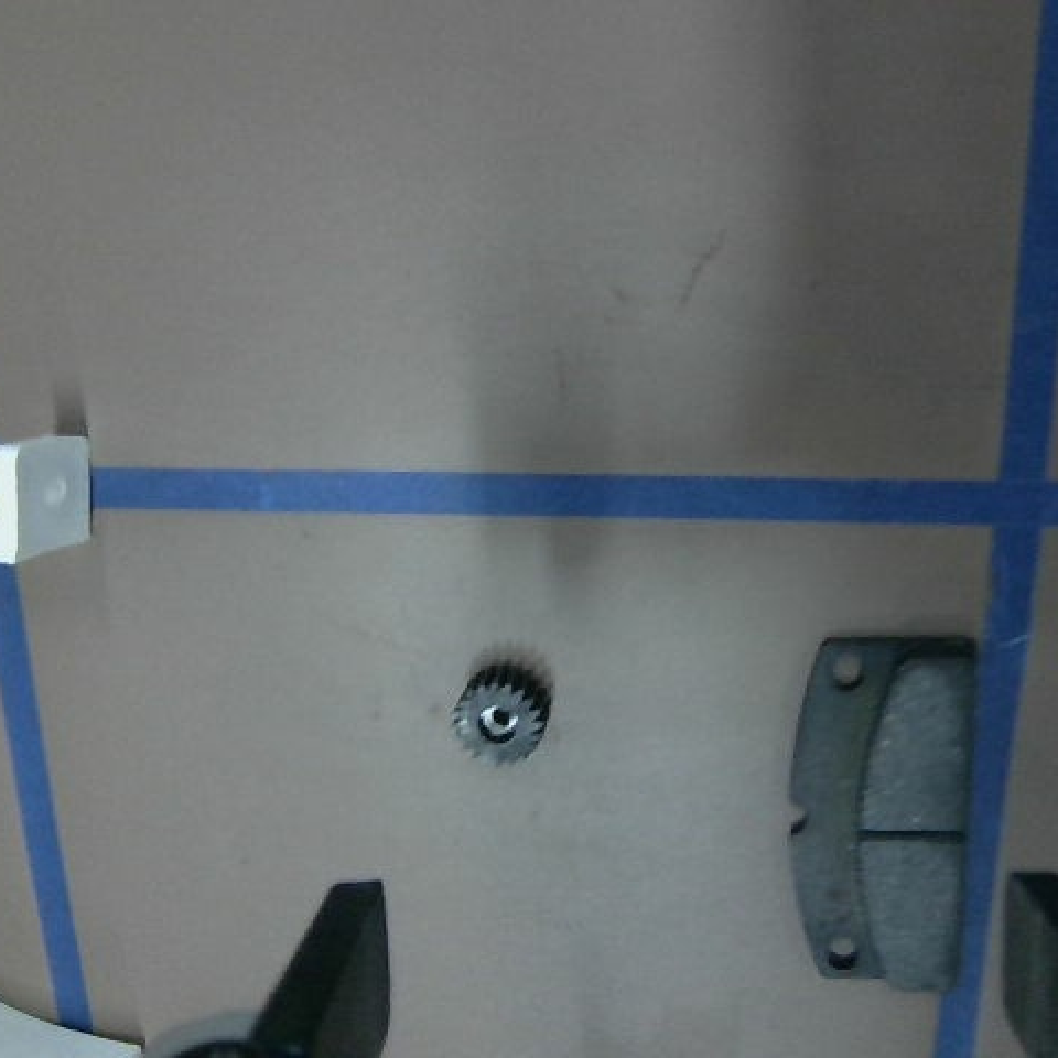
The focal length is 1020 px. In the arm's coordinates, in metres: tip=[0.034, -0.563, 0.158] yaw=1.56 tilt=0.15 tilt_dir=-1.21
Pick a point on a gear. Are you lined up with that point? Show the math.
Gear: at (503, 706)
Spot straight below the gripper: (714, 701)
Gap right in the picture ≈ -0.052 m
Gap up in the picture ≈ -0.002 m
Picture right, in the arm's axes = (cos(yaw), sin(yaw)) = (cos(1.56), sin(1.56)) = (0.011, 1.000)
Picture up, in the arm's axes = (-sin(yaw), cos(yaw)) = (-1.000, 0.011)
Move = gap right × picture right + gap up × picture up = -0.052 × (0.011, 1.000) + (-0.002) × (-1.000, 0.011) = (0.001, -0.052) m
New position = tip + move = (0.034, -0.563) + (0.001, -0.052) = (0.035, -0.615) m
Distance to move = √(0.001² + (-0.052)²) = 0.052 m
Lined up (within 0.02 m)? 0.052 ≥ 0.02, so no
